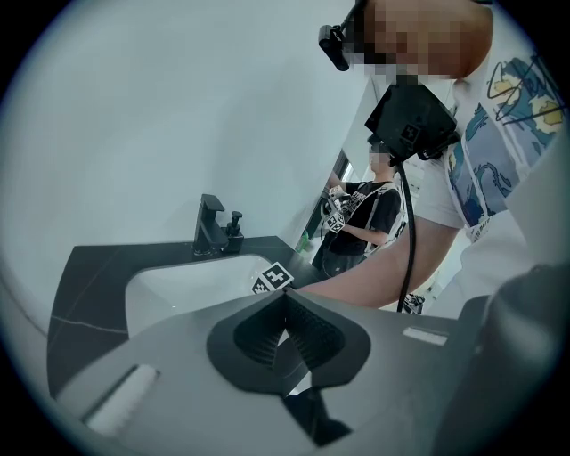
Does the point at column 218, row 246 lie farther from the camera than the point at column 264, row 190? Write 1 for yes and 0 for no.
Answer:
0
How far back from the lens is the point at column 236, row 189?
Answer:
around 44.3cm
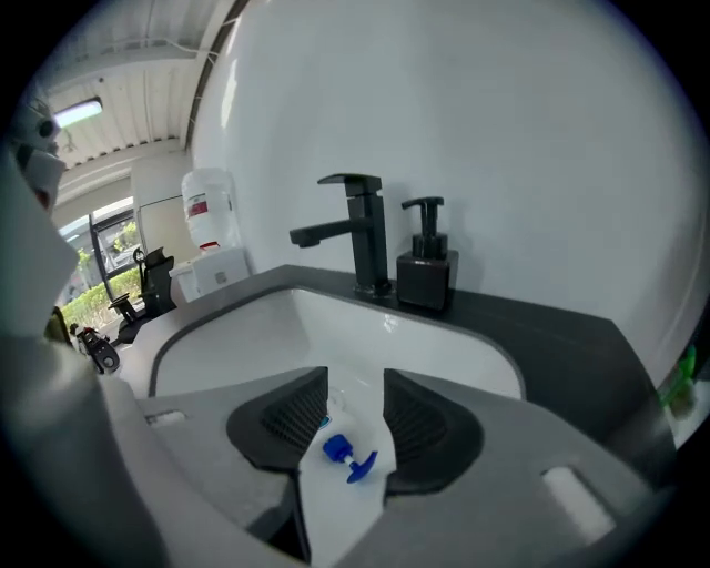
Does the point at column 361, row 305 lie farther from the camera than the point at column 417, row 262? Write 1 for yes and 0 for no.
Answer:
1
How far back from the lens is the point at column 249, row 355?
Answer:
around 30.2cm
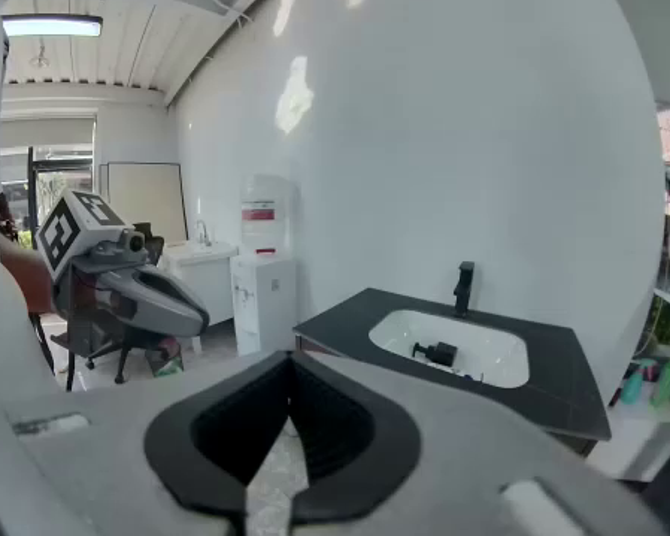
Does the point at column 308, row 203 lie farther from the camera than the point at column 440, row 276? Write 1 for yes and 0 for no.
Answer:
1
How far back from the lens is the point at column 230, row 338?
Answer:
around 184.3cm
